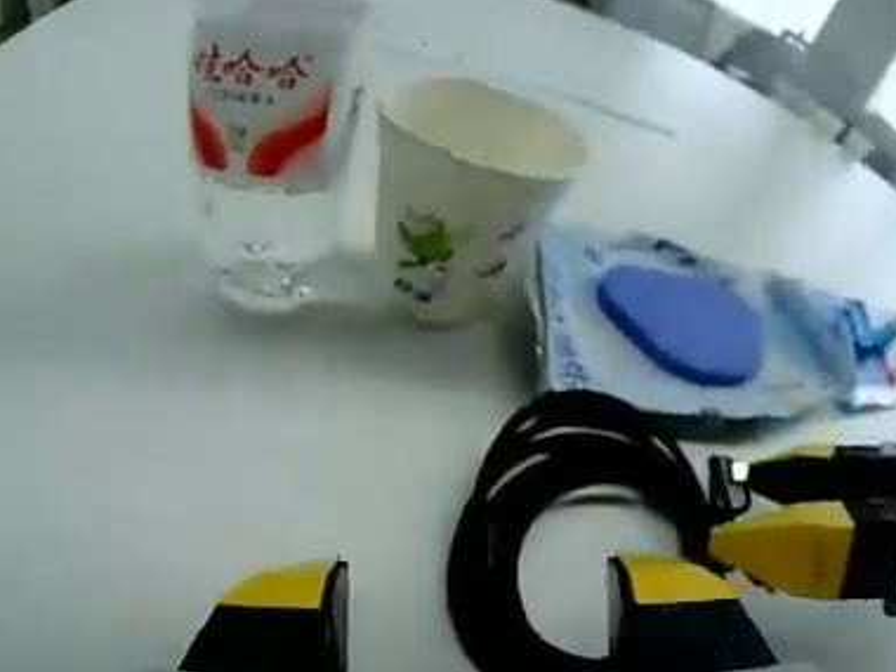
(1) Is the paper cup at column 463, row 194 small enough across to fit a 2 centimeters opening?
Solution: Nope.
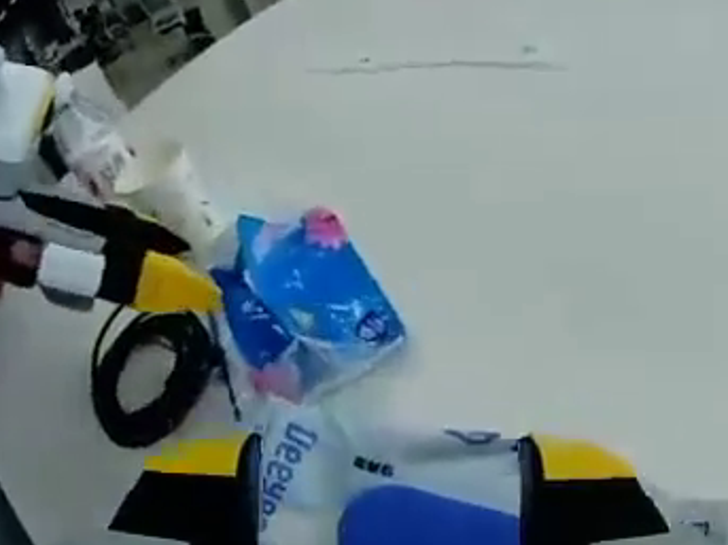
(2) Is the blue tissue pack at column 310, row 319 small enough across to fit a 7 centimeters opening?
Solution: Nope.
